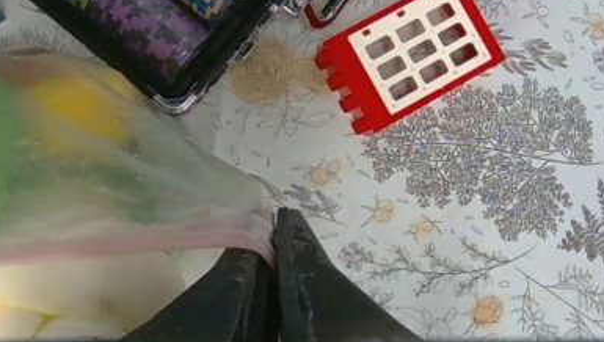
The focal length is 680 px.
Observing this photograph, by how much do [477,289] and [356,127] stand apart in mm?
131

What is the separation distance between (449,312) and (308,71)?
0.18 metres

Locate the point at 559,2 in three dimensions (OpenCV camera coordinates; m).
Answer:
(0.174, -0.115, 0.459)

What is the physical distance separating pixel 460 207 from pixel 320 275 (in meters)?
0.36

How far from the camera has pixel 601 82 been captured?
0.46m

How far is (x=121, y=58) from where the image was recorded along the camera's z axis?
39.7 cm

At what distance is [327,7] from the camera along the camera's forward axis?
43.4cm

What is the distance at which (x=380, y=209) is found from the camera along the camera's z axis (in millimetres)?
443

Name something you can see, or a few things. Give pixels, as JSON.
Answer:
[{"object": "zipper", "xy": [0, 258]}]

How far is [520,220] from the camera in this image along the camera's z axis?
1.482 feet

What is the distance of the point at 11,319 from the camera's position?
135 millimetres

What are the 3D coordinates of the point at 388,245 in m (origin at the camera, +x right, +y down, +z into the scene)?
(0.055, 0.047, 0.442)

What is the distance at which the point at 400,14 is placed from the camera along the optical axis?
41.6 cm

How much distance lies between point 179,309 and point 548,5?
0.43 m

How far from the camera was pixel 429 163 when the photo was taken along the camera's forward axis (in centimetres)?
44.7
